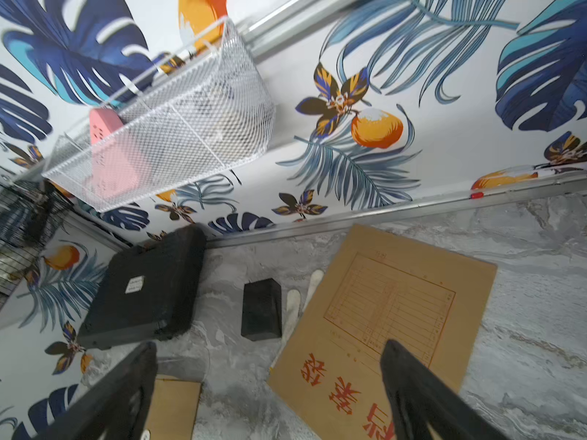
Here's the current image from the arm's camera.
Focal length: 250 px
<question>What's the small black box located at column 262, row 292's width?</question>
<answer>My estimate is 3.1 inches.</answer>
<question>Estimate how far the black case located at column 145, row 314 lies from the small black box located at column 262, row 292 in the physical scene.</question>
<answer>Best guess: 12.3 inches.</answer>
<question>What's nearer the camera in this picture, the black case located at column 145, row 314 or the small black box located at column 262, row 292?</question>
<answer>It looks like the small black box is nearer.</answer>
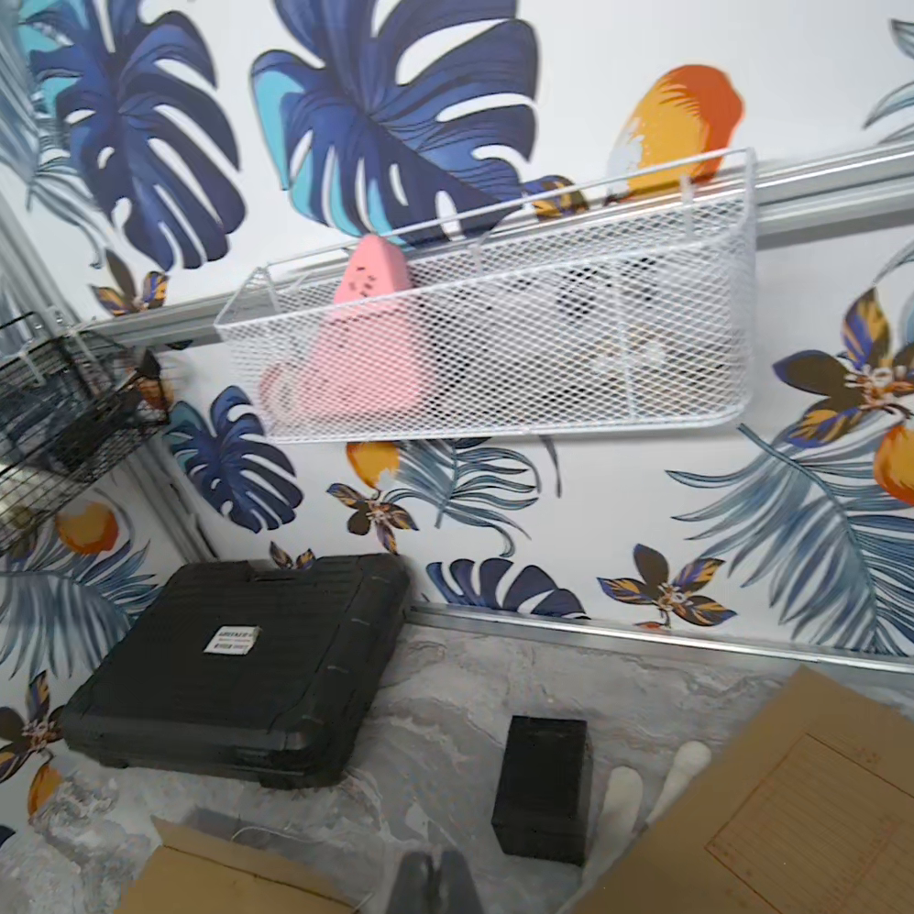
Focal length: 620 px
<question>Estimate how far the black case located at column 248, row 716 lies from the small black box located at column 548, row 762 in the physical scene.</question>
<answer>Best guess: 12.0 inches.</answer>
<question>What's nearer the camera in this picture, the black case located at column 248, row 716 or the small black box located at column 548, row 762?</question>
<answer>It looks like the small black box is nearer.</answer>
